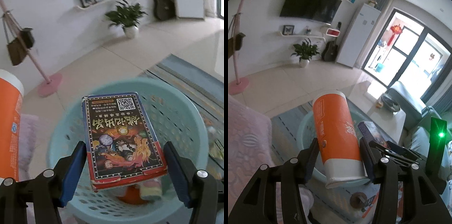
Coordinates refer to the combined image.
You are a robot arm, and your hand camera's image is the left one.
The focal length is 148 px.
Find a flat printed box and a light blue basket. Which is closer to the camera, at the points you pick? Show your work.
Flat printed box: pixel (122, 137), depth ≈ 12.1 cm
Light blue basket: pixel (189, 118), depth ≈ 21.5 cm
Comparison: 12.1 < 21.5
Answer: flat printed box
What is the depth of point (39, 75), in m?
1.551
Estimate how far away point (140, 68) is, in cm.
133.4
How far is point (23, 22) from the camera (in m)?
1.075
